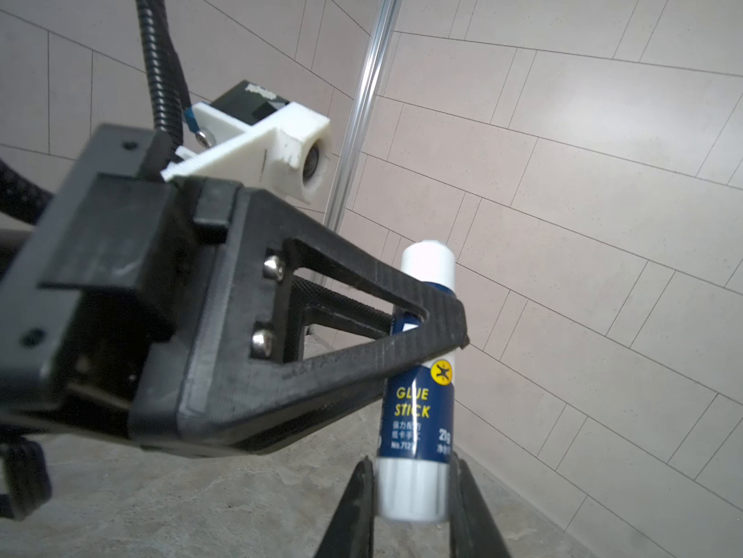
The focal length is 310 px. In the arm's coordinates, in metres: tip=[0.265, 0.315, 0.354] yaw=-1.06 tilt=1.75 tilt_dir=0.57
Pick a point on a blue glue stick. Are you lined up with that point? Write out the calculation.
Blue glue stick: pixel (420, 415)
Where the gripper would land, going straight down: (408, 480)
Gap right in the picture ≈ -0.002 m
Gap up in the picture ≈ 0.009 m
Picture right, in the arm's axes = (cos(yaw), sin(yaw)) = (cos(-1.06), sin(-1.06)) = (0.489, -0.872)
Picture up, in the arm's axes = (-sin(yaw), cos(yaw)) = (0.872, 0.489)
Move = gap right × picture right + gap up × picture up = -0.002 × (0.489, -0.872) + 0.009 × (0.872, 0.489) = (0.007, 0.006) m
Goal = tip + move = (0.265, 0.315) + (0.007, 0.006) = (0.272, 0.321) m
Length of the move = √(0.007² + 0.006²) = 0.009 m
Lined up (within 0.02 m)? 0.009 < 0.02, so yes
